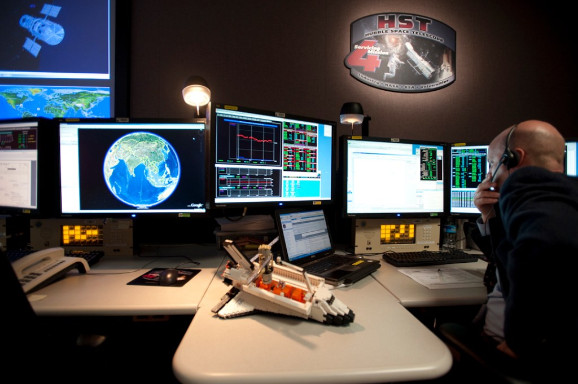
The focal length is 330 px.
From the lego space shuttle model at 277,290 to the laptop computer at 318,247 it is forty-six centimetres.
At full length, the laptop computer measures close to forty centimetres.
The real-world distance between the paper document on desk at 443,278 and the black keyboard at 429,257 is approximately nineteen centimetres.
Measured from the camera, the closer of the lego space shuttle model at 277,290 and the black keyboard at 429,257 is the lego space shuttle model.
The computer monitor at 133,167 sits one hundred thirty-six centimetres from the camera.
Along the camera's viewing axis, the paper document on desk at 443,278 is one hundred nineteen centimetres out.
